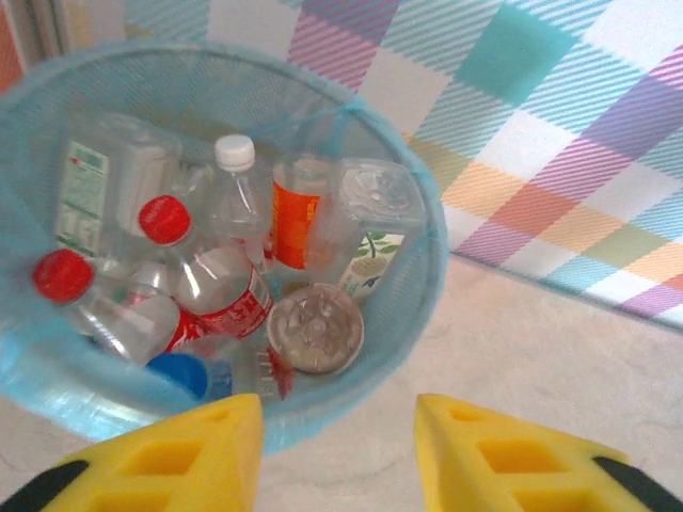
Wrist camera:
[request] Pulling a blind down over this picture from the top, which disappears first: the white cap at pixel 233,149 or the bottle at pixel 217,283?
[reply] the white cap
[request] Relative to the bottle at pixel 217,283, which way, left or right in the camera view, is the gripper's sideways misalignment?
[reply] right
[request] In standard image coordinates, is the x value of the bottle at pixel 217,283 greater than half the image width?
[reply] no
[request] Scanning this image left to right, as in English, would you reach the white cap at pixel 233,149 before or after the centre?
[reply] before
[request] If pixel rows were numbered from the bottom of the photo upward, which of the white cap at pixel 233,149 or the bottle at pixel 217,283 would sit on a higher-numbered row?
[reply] the white cap
